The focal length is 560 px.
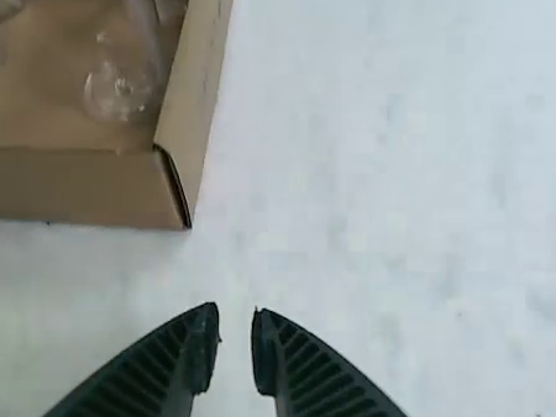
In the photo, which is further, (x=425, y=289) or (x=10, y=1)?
(x=10, y=1)

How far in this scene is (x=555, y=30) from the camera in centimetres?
26.1

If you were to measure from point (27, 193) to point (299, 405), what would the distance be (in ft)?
0.46

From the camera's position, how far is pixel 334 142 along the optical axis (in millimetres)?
235

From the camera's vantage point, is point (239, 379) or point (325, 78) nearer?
point (239, 379)

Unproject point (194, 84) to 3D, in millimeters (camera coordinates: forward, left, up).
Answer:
(205, 31, 45)

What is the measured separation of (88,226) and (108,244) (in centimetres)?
1.2

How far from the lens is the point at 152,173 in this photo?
176 mm

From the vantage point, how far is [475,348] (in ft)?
0.62

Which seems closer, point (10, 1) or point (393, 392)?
point (393, 392)

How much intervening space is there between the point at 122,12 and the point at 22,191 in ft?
0.38

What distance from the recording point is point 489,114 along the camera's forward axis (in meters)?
0.24

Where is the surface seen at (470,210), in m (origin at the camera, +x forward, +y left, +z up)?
(0.216, -0.073, -0.001)

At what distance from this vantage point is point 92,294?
20.3 cm

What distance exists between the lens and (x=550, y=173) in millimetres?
222

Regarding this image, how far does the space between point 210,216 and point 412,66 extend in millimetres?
114

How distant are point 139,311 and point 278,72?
0.13 meters

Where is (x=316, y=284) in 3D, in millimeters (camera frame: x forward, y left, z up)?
(203, -14, -28)

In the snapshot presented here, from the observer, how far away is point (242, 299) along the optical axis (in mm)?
201

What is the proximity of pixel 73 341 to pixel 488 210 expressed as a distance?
0.16 meters

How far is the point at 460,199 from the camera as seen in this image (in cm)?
21.8
